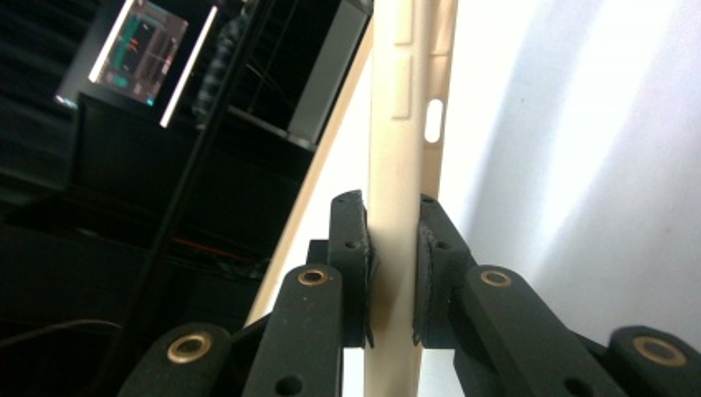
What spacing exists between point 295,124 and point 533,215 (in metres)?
1.535

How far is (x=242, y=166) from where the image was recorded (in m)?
1.353

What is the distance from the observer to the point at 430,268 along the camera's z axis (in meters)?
0.079

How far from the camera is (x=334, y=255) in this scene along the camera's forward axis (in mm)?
78

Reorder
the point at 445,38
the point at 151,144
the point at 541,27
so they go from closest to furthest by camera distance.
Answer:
the point at 445,38 < the point at 541,27 < the point at 151,144

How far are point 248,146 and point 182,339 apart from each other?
1551mm

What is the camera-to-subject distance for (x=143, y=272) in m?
1.009

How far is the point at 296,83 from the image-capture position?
1733 millimetres

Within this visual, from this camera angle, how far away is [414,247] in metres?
0.086

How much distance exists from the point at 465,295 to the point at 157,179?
139.5cm

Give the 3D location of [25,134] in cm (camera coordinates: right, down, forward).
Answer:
(-128.3, -25.3, 140.5)

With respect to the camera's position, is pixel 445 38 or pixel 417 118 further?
pixel 445 38

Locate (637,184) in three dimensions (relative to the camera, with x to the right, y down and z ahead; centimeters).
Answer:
(11.8, -0.6, 14.6)

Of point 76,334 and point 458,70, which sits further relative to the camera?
point 76,334

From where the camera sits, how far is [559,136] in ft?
0.600

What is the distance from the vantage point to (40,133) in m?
1.423

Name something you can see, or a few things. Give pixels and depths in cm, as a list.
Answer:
- case (400, 166): 8.3 cm

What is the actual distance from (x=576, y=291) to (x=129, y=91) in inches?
60.07
